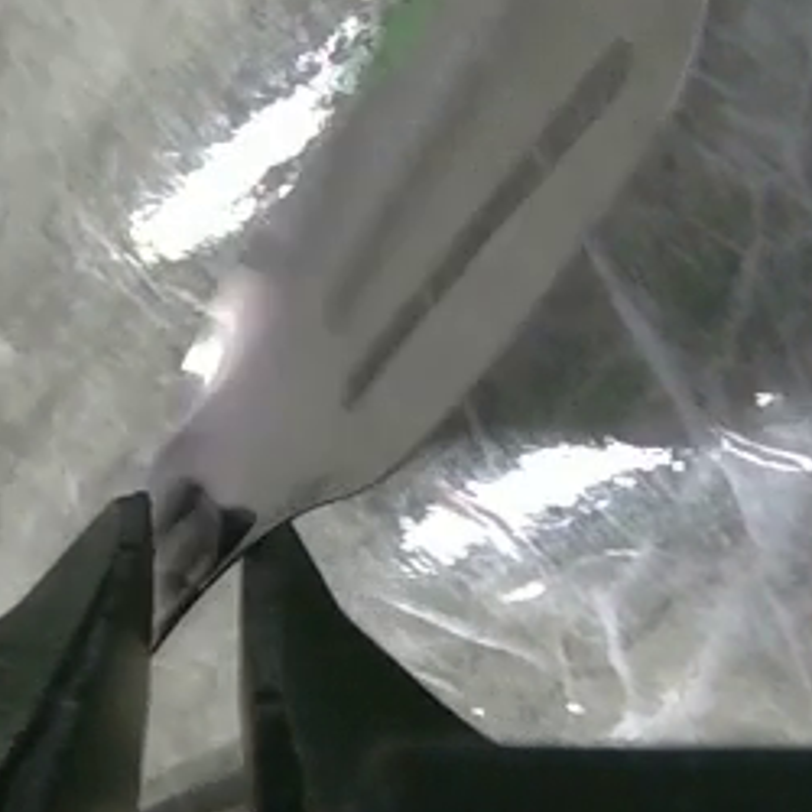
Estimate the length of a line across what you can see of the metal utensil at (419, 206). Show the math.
Real size ≈ 2.8 cm
Edge pixels: (310, 154), (556, 273)
Size in the image = √((556 - 310)² + (273 - 154)²) = 273 px
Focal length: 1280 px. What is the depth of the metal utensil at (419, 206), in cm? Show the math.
Depth = focal length · real size / size in the image = 1280 · 2.8 / 273 = 13.1 cm
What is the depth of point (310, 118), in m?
0.130
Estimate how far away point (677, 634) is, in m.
0.146
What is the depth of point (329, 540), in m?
0.160
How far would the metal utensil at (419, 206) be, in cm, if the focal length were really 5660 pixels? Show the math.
Depth = focal length · real size / size in the image = 5660 · 2.8 / 273 = 58.1 cm
